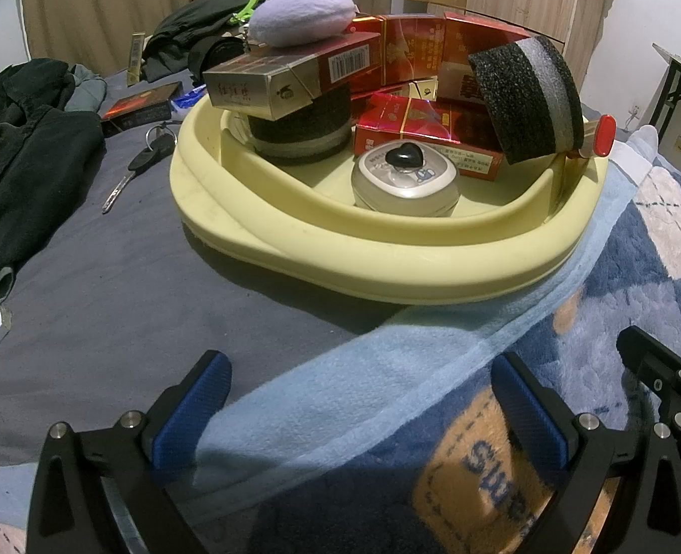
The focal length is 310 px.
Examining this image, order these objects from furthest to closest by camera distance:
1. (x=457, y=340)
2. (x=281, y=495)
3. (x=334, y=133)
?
(x=334, y=133), (x=457, y=340), (x=281, y=495)

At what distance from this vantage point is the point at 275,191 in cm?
13.2

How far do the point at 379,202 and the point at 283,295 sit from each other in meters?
0.056

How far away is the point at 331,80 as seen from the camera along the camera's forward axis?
12.9 centimetres

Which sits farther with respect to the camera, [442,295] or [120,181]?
[120,181]

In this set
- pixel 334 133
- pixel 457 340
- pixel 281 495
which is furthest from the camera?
pixel 334 133

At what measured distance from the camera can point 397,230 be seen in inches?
4.32

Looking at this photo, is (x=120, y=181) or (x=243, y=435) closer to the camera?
(x=243, y=435)

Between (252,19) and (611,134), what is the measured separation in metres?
0.185

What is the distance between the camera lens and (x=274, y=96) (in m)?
0.109

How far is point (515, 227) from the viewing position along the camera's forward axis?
10.8 centimetres

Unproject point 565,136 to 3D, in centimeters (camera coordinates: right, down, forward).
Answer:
(10.7, -6.7, 10.9)

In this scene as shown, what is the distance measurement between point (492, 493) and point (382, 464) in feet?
0.137

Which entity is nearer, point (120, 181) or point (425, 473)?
point (425, 473)

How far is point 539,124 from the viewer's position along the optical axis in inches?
4.41

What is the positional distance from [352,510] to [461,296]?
8.0 centimetres

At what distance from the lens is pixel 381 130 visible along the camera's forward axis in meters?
0.158

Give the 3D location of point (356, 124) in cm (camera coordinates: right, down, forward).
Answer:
(0.8, -8.7, 16.2)

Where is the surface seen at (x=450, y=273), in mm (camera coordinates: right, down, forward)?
(34, -1, 91)

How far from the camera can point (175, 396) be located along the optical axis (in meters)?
0.081

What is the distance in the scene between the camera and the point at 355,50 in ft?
0.417

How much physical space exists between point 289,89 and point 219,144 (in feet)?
0.232

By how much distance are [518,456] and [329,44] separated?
0.635 feet
